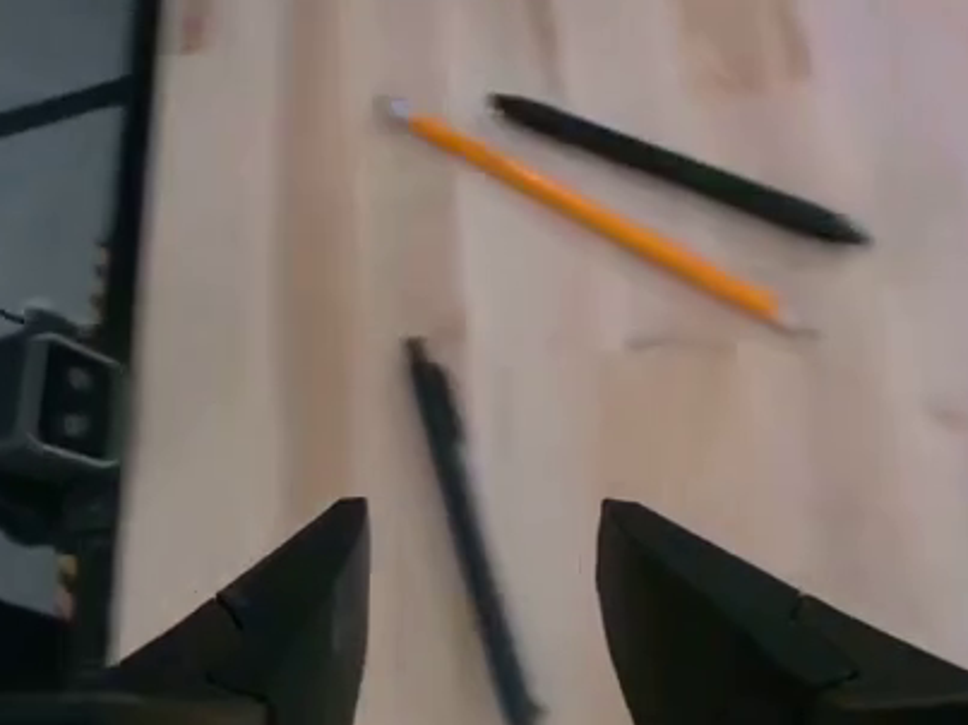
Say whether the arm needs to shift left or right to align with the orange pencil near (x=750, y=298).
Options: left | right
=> right
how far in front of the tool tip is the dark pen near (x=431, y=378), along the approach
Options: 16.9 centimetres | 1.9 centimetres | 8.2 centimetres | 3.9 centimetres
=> 16.9 centimetres
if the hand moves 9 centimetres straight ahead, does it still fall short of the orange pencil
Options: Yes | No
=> Yes
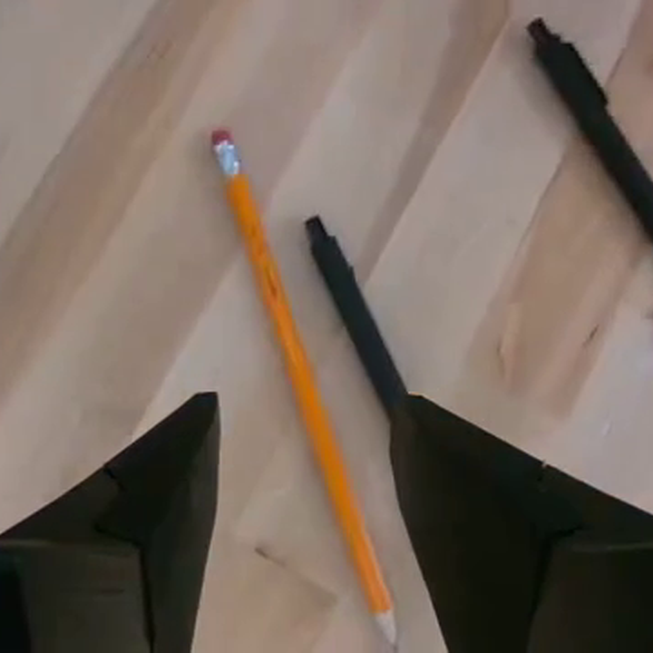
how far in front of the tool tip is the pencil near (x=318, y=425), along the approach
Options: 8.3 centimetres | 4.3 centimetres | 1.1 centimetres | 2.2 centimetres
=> 8.3 centimetres
